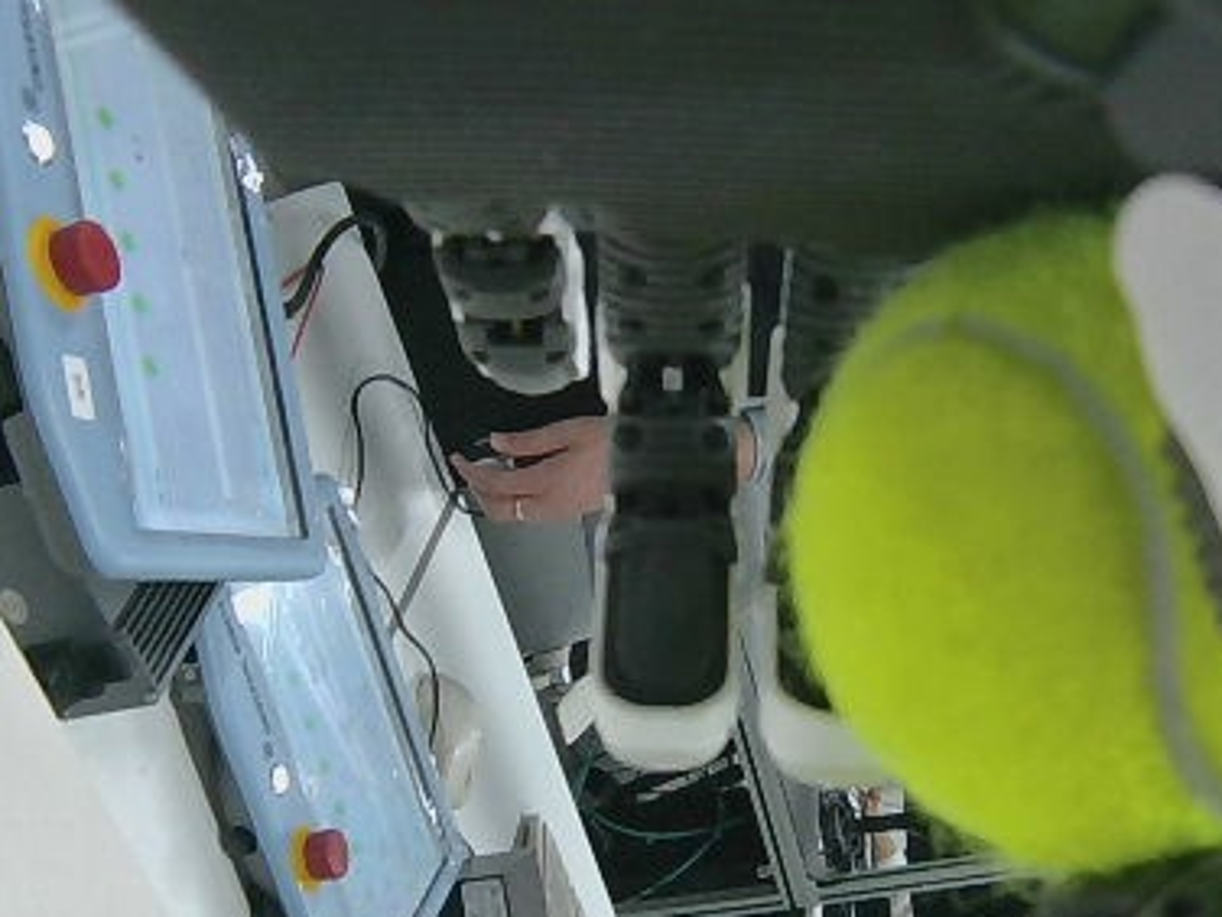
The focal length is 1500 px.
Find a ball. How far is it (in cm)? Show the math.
Position in the image: (1012, 580)
Opposite edges: (910, 280), (1098, 868)
Size in the image = √((1098 - 910)² + (868 - 280)²) = 617 px
True size ≈ 4.8 cm
Depth = focal length · true size / size in the image = 1500 · 4.8 / 617 = 11.7 cm
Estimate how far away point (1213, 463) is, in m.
0.088
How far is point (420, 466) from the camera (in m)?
1.216
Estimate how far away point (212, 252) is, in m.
0.740
